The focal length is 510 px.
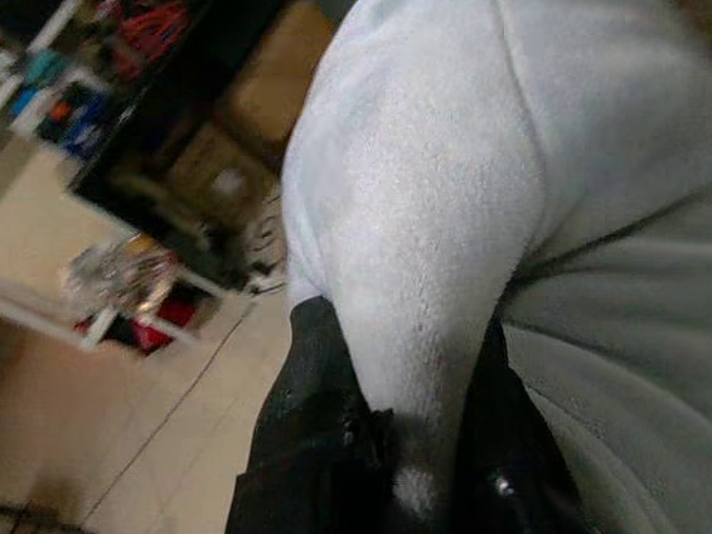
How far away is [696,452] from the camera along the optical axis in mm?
86

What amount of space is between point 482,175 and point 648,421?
0.054 metres

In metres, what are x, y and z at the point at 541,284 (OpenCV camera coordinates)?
(0.033, 0.003, 0.093)

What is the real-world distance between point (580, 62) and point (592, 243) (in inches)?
1.27

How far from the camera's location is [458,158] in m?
0.069

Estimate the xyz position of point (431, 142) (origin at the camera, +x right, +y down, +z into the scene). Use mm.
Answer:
(11, -17, 71)

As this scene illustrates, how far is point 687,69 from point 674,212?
0.084 feet

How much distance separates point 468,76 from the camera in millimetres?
78

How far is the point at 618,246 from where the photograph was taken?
0.313 ft

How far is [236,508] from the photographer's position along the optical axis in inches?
2.29

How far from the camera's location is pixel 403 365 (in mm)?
60

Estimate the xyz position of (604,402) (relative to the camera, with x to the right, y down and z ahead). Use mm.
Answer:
(43, 23, 89)

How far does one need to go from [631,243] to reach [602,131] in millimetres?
25

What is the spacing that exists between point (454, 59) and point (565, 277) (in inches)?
1.72

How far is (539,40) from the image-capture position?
83mm

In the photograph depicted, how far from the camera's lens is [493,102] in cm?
7.5

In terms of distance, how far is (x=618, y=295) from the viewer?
9.6 cm
